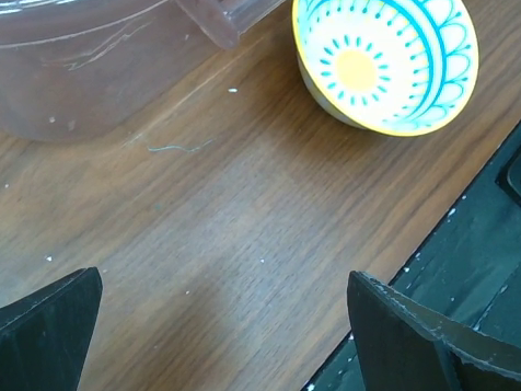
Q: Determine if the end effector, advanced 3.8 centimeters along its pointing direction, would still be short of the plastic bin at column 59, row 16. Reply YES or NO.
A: NO
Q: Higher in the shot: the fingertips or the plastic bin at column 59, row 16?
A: The plastic bin at column 59, row 16
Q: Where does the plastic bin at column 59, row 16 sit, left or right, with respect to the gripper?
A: Left
